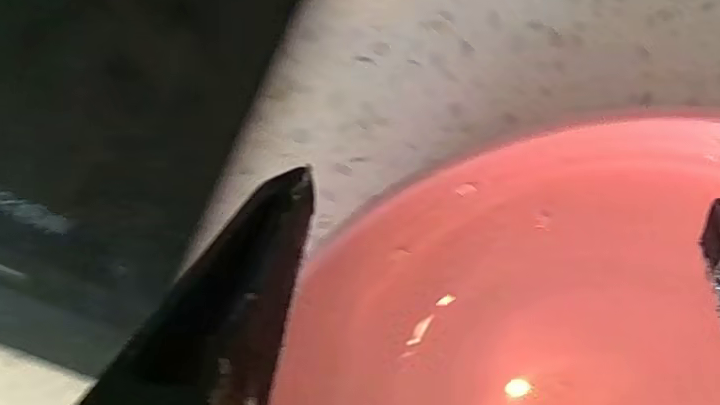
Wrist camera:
**Tell me how far it is between pixel 408,293 and the pink plate at pixel 566,362. Answer in millimeters. Number only.**
50

**Tell me how far it is between pixel 551,4 and pixel 411,169. Answer in millimeters. Number only.**
50

**Tell me how far it is between pixel 382,268 and pixel 71,175. Answer in millimeters. Number only.**
77

**Tell me how far it is between pixel 670,385 and pixel 305,127. Answer in millimeters. Number only.**
122

**What's the camera's distance to pixel 551,4? Answer in millimeters. Number only.**
143

